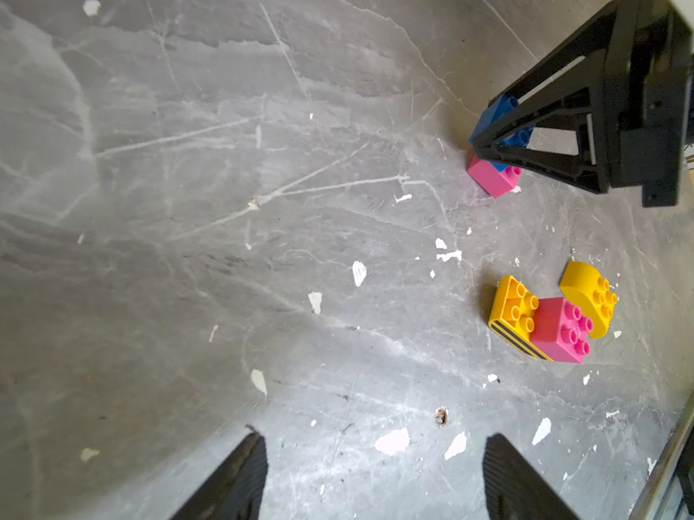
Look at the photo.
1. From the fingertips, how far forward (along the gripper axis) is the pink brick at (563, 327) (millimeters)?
105 mm.
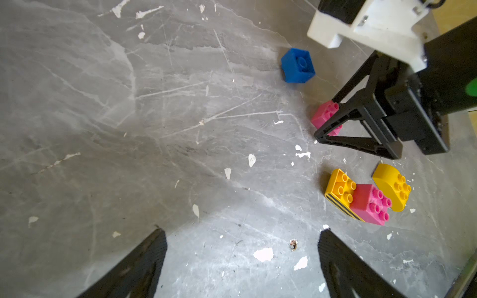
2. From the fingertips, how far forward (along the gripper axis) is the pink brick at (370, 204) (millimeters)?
71 mm.
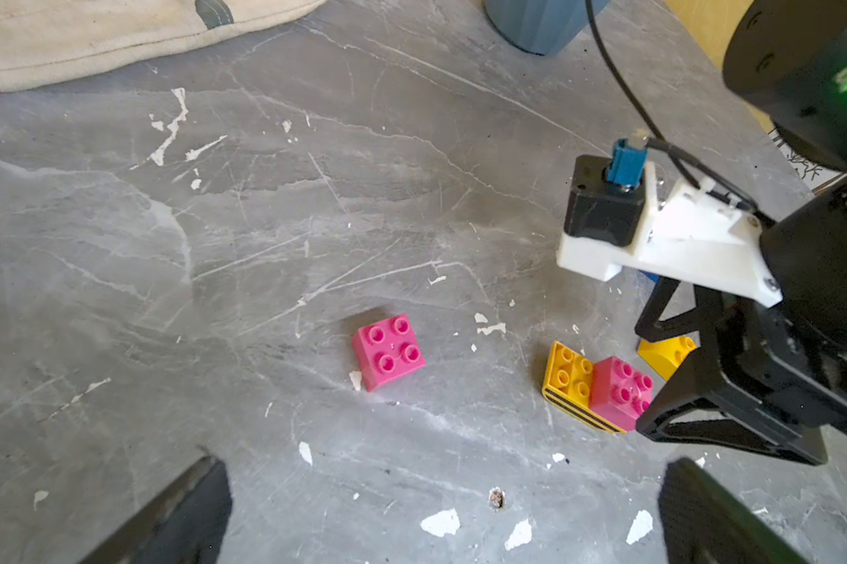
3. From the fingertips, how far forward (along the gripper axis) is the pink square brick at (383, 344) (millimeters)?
134 mm.
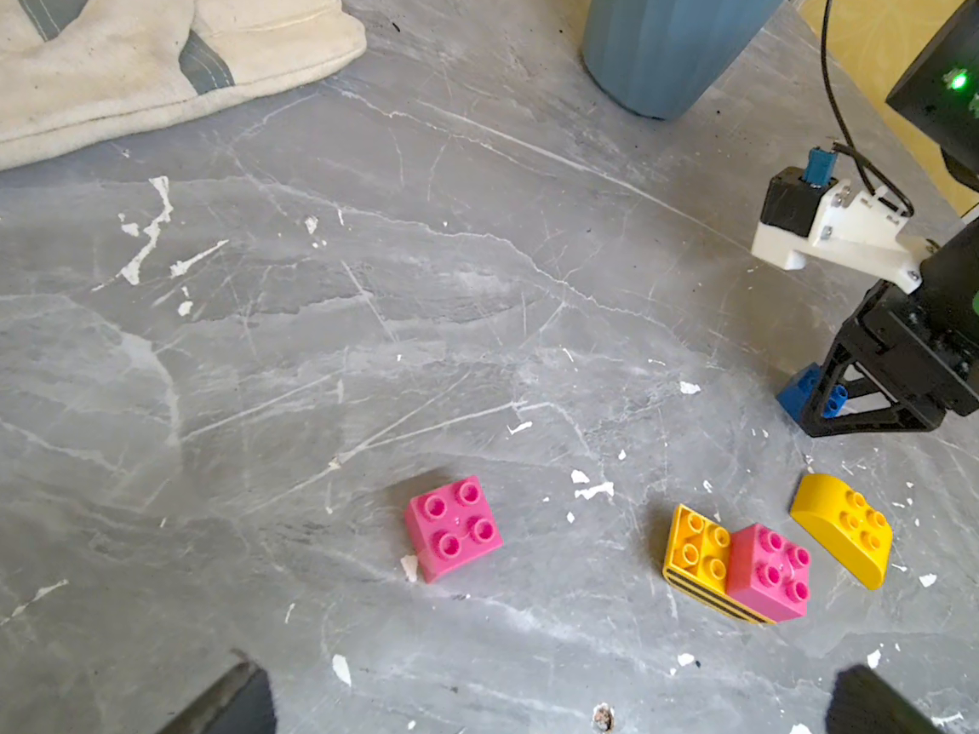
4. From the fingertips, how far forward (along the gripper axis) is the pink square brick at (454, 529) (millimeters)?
122 mm.
